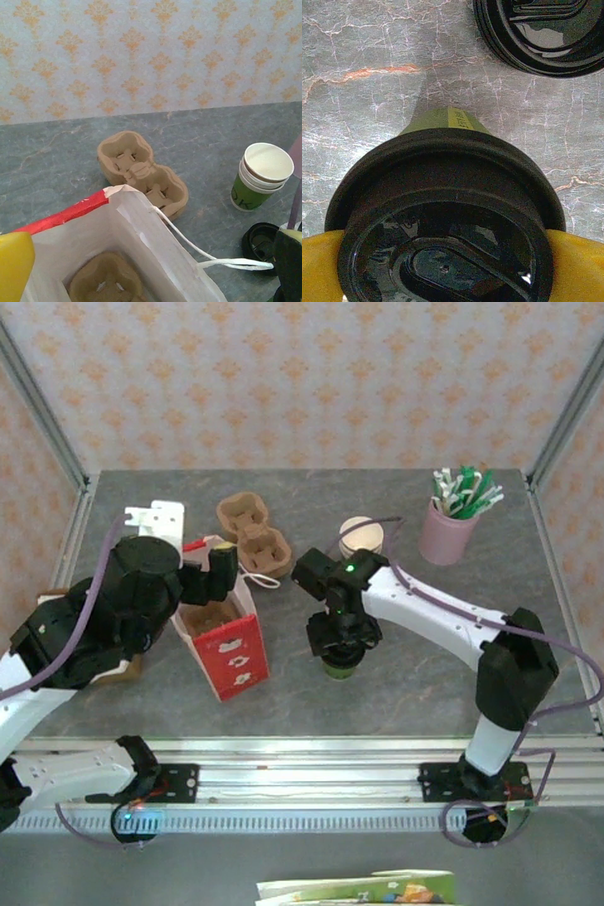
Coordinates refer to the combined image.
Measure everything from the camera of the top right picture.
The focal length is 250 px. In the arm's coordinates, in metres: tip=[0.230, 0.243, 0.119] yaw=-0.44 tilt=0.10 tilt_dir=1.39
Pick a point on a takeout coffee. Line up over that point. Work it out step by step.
Takeout coffee: pixel (443, 207)
Where the gripper would land: (446, 241)
Gap right in the picture: about -0.001 m
Gap up in the picture: about 0.023 m
Picture right, in the arm's axes = (cos(yaw), sin(yaw)) = (cos(-0.44), sin(-0.44)) = (0.905, -0.426)
Picture up, in the arm's axes = (-sin(yaw), cos(yaw)) = (0.426, 0.905)
Move = gap right * picture right + gap up * picture up = -0.001 * (0.905, -0.426) + 0.023 * (0.426, 0.905) = (0.009, 0.021) m
New position = tip + move = (0.230, 0.243) + (0.009, 0.021) = (0.239, 0.264) m
Length of the move = sqrt(0.009^2 + 0.021^2) = 0.023 m
Lined up before moving (within 0.02 m)? 0.023 >= 0.02, so no
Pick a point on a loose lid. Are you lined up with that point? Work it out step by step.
Loose lid: pixel (562, 31)
Where the gripper would land: (446, 241)
Gap right in the picture: about 0.064 m
Gap up in the picture: about 0.080 m
Picture right, in the arm's axes = (cos(yaw), sin(yaw)) = (cos(-0.44), sin(-0.44)) = (0.905, -0.426)
Picture up, in the arm's axes = (-sin(yaw), cos(yaw)) = (0.426, 0.905)
Move = gap right * picture right + gap up * picture up = 0.064 * (0.905, -0.426) + 0.080 * (0.426, 0.905) = (0.092, 0.045) m
New position = tip + move = (0.230, 0.243) + (0.092, 0.045) = (0.322, 0.288) m
Length of the move = sqrt(0.092^2 + 0.045^2) = 0.102 m
Lined up (within 0.02 m)? 0.102 >= 0.02, so no
